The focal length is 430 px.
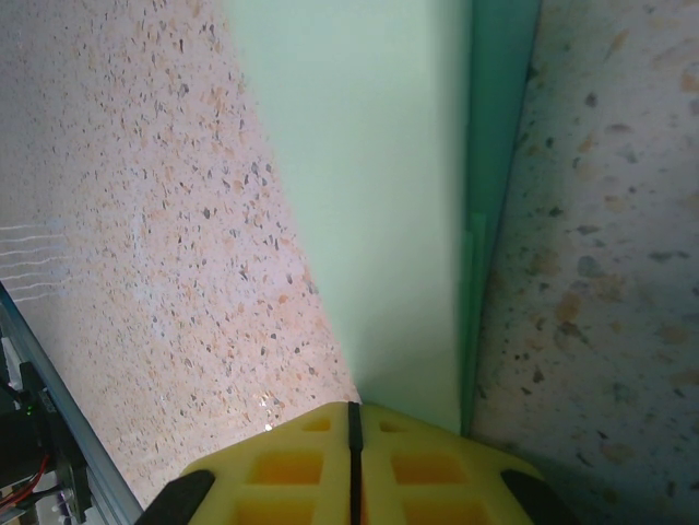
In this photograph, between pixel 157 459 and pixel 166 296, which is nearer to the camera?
pixel 166 296

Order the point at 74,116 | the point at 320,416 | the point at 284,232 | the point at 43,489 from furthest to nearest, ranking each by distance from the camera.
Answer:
the point at 43,489, the point at 74,116, the point at 284,232, the point at 320,416

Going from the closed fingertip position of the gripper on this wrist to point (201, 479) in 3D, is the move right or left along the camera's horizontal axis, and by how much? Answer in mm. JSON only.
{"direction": "left", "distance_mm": 22}

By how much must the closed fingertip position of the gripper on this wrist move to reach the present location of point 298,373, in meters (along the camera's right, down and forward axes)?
(-0.015, -0.007, 0.017)

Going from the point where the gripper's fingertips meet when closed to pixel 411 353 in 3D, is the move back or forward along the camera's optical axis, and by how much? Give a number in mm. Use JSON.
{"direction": "back", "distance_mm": 18}

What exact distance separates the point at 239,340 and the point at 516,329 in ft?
0.29

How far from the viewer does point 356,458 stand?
6.8cm

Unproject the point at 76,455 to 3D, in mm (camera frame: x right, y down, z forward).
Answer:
(-228, 156, 351)

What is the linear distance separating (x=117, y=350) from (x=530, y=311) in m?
0.22

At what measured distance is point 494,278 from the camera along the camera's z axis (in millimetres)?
68

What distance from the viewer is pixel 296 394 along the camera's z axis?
0.370 ft

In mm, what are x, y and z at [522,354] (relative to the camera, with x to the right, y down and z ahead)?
(27, 14, 67)

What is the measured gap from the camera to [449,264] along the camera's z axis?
0.208ft

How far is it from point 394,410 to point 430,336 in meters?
0.02

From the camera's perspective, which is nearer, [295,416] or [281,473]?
[281,473]

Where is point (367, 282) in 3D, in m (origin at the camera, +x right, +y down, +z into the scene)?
(0.003, 0.003, 0.077)

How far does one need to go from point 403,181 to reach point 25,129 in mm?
327

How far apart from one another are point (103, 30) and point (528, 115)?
6.77 inches

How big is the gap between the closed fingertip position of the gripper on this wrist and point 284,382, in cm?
3.0

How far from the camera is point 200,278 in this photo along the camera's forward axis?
0.14 m

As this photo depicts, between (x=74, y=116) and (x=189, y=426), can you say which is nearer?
(x=189, y=426)

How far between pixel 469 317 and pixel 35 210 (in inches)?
13.94

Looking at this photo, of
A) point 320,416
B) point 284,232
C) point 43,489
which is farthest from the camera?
point 43,489

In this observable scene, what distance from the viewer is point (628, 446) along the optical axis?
0.06 metres

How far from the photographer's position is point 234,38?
0.10 meters

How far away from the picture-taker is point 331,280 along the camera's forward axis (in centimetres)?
8.3

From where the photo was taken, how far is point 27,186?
1.035 feet
